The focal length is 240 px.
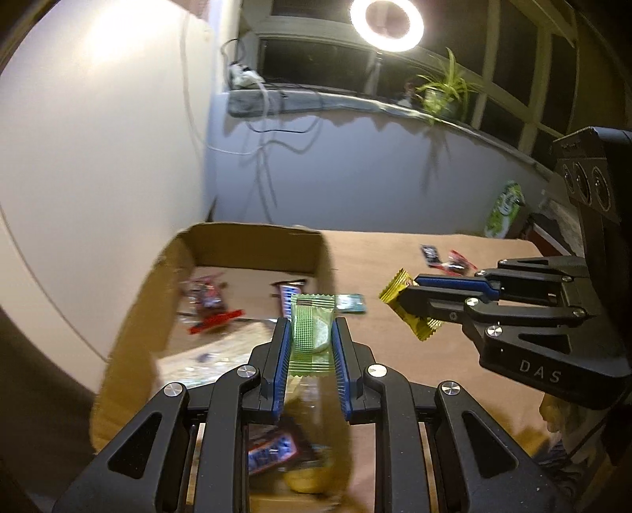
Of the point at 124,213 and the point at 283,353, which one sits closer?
the point at 283,353

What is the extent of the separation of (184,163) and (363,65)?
82.2 cm

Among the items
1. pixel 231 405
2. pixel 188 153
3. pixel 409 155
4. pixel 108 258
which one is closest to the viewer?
pixel 231 405

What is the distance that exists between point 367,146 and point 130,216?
64.6cm

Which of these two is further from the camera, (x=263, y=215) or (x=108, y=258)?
(x=263, y=215)

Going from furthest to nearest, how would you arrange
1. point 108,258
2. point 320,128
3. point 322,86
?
point 322,86, point 320,128, point 108,258

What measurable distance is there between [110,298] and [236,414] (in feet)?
0.740

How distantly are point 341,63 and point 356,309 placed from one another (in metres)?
1.195

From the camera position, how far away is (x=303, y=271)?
29.2 cm

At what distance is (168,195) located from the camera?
0.346m

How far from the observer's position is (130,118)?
185 millimetres

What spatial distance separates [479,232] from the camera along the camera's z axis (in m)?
0.935

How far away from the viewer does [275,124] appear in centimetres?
58.5

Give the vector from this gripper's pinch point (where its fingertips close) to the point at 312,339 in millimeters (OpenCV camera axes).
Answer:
(0, 4, -13)

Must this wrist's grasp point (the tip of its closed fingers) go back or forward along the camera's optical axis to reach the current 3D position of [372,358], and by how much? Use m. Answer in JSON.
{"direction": "back", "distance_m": 0.044}

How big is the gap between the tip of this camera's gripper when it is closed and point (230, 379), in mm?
65

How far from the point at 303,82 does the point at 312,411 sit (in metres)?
1.421

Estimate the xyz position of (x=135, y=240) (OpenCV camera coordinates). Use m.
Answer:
(-0.222, -0.026, 0.246)

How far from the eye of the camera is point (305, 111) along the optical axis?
0.569 metres

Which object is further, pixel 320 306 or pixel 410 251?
pixel 410 251

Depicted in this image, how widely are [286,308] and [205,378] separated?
0.101 m

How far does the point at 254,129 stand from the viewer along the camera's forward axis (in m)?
0.583

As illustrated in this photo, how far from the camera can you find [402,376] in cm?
7.2

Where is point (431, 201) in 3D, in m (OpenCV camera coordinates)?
(0.446, -0.224, 0.810)

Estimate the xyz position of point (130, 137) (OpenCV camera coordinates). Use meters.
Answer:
(-0.214, -0.147, 0.198)

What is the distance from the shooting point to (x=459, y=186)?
0.773m

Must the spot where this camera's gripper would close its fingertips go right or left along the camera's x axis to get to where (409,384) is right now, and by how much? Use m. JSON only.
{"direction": "right", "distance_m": 0.032}
